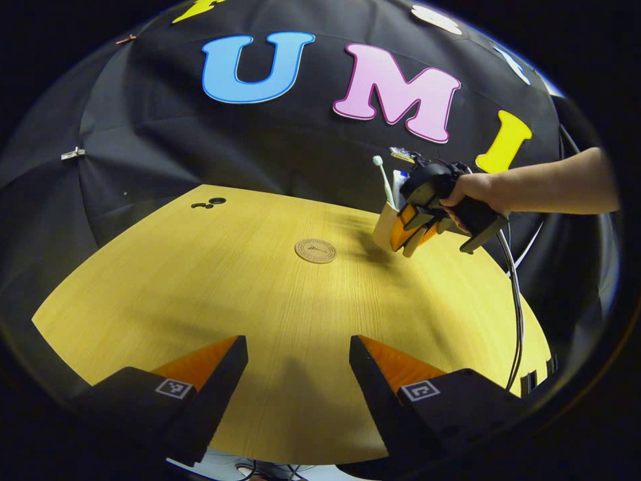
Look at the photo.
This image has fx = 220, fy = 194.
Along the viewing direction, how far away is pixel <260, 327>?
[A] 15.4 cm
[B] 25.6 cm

[B] 25.6 cm

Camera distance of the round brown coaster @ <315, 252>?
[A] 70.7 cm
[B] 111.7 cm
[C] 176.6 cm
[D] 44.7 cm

[D] 44.7 cm

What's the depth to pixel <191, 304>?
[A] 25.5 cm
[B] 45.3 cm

[A] 25.5 cm

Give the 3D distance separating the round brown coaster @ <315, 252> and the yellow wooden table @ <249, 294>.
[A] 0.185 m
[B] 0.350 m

[A] 0.185 m

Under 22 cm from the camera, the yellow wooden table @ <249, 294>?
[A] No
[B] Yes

[A] No

